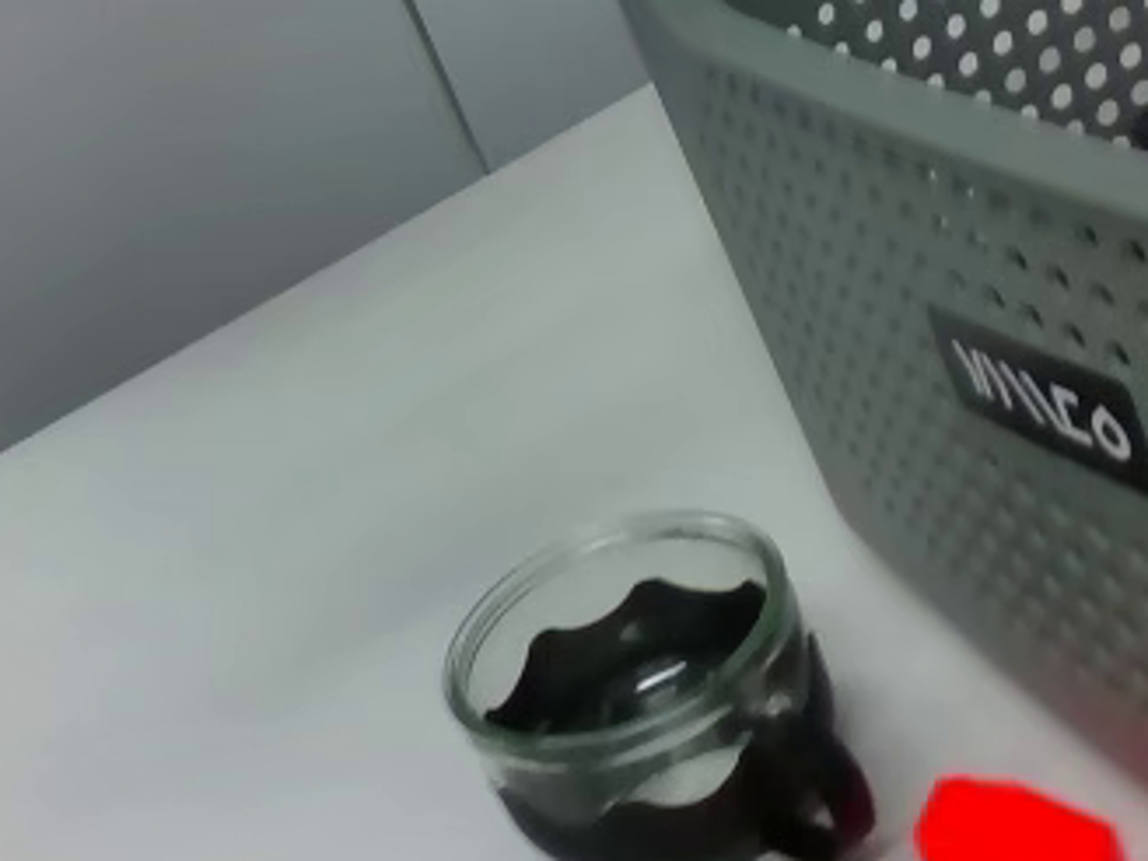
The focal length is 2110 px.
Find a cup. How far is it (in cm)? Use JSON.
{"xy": [635, 680], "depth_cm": 46.5}
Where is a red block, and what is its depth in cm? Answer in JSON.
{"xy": [1002, 845], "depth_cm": 39.3}
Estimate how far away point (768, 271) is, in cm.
44.4
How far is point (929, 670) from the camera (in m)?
0.459
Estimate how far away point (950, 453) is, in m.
0.393
